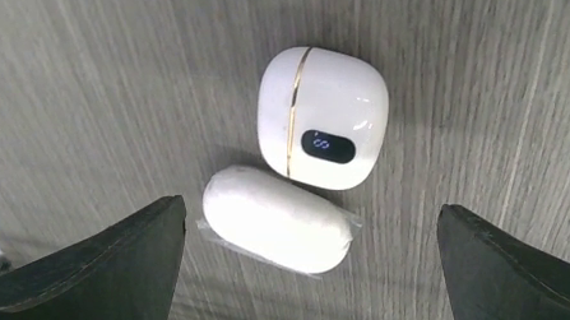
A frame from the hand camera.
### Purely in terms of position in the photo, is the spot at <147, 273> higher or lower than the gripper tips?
lower

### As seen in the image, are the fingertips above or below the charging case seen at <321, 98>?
below

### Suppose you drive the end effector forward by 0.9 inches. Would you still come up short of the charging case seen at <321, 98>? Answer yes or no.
yes

